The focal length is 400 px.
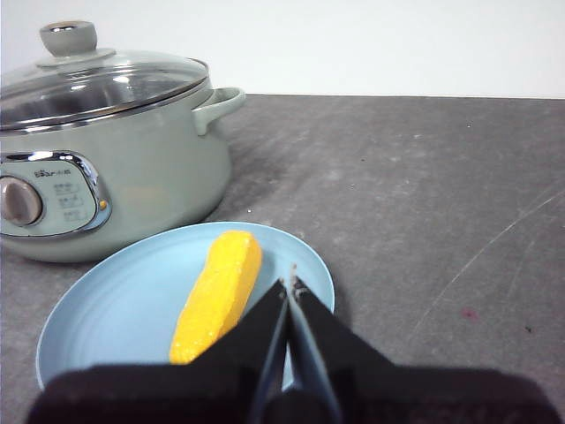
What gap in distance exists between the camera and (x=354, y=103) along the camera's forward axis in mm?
731

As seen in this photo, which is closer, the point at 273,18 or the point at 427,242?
the point at 427,242

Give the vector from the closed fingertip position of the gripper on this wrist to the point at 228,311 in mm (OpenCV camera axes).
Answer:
(-40, 39, 124)

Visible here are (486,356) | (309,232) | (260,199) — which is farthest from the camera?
(260,199)

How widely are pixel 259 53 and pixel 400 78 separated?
284 mm

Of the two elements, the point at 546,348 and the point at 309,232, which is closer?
the point at 546,348

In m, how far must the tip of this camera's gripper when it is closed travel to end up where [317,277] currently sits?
0.175

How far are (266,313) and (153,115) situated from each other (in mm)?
266

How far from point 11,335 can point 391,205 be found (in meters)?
0.352

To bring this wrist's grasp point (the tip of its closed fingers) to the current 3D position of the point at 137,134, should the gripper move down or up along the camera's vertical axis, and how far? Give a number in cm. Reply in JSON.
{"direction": "up", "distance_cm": 8.7}

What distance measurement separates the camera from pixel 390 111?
2.218 ft

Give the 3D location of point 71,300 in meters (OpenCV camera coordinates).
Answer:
(-0.162, 0.067, 0.298)

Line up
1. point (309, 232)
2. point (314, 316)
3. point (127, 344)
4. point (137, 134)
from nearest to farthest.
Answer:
point (314, 316) → point (127, 344) → point (137, 134) → point (309, 232)

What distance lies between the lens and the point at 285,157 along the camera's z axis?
1.804 ft

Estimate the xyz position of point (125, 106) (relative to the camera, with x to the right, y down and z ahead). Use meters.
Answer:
(-0.127, -0.081, 0.310)

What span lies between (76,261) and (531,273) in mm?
378

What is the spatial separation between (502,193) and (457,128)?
0.195 m

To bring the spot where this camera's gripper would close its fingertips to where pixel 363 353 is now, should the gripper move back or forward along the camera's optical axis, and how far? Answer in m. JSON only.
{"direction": "back", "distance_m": 0.050}

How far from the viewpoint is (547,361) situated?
0.245 meters

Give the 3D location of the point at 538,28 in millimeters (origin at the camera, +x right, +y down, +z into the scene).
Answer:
(380, -279, 608)

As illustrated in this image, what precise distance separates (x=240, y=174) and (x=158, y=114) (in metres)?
0.197

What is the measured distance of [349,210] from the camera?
41.7 centimetres

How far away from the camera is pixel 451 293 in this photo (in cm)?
30.1

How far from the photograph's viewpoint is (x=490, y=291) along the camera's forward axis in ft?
0.984

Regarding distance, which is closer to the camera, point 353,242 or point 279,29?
point 353,242

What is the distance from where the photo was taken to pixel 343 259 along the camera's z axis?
13.70 inches

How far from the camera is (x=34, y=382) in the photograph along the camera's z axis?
10.32 inches
